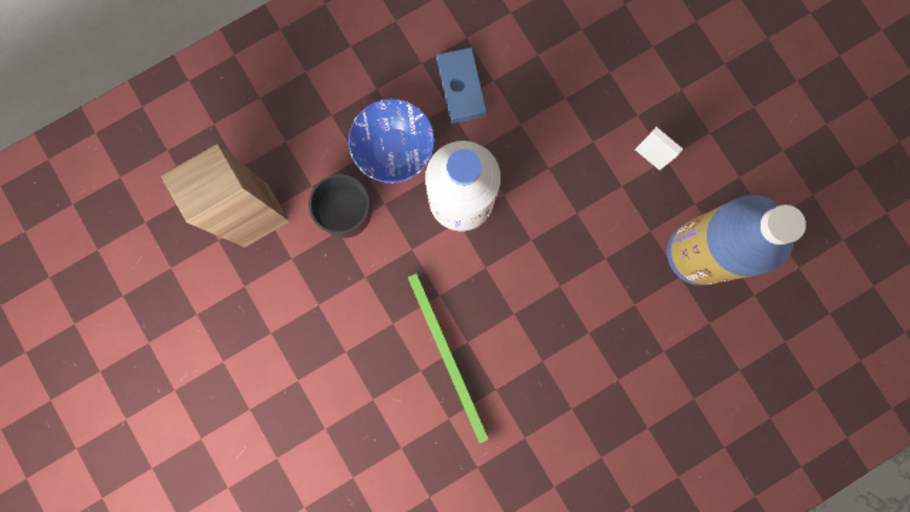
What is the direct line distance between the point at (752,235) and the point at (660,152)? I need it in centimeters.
17
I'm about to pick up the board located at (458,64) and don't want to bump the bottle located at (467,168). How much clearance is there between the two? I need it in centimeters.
5
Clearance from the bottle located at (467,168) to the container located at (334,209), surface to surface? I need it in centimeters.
6
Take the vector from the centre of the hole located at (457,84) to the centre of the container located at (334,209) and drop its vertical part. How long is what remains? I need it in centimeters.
18
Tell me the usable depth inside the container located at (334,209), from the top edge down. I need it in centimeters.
3
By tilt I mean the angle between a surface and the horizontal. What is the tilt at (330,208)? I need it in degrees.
0
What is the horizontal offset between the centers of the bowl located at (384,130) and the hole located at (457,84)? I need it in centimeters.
10
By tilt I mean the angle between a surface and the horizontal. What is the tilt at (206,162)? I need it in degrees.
0
